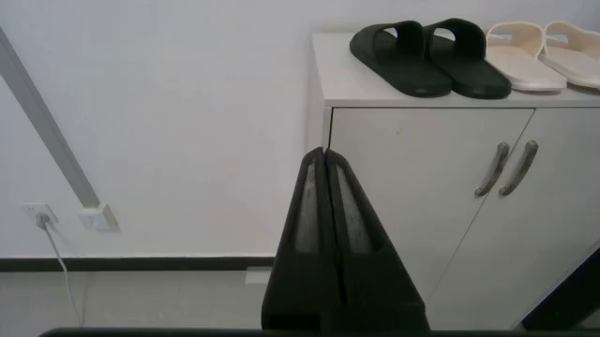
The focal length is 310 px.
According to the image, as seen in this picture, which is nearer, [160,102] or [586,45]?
[586,45]

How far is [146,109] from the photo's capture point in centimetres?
58.6

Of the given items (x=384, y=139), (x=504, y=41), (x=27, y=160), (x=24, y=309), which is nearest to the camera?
(x=384, y=139)

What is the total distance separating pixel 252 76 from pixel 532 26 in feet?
1.374

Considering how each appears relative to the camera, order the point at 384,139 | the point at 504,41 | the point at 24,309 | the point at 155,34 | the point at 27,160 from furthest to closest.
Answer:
the point at 24,309 > the point at 27,160 > the point at 155,34 > the point at 504,41 > the point at 384,139

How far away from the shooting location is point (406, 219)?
1.415ft

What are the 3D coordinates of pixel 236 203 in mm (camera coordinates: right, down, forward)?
(-147, 80, 751)

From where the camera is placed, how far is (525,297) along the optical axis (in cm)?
59.9

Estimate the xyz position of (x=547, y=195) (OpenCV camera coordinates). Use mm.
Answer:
(346, 33, 412)

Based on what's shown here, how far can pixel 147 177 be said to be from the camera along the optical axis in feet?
2.264

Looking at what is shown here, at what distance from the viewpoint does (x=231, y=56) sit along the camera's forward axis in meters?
0.533

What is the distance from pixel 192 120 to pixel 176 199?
232 millimetres

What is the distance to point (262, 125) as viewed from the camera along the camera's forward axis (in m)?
0.616

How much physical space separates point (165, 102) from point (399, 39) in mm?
427

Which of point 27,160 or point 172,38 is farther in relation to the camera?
point 27,160

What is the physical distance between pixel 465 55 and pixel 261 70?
327 millimetres

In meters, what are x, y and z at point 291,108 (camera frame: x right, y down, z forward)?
(-0.011, -0.123, 0.594)

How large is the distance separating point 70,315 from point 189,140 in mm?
623

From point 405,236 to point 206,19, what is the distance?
18.37 inches

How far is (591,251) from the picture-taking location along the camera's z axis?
496 millimetres

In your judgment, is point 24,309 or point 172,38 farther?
point 24,309

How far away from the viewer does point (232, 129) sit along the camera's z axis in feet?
2.039

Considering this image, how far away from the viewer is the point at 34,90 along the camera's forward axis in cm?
55.2
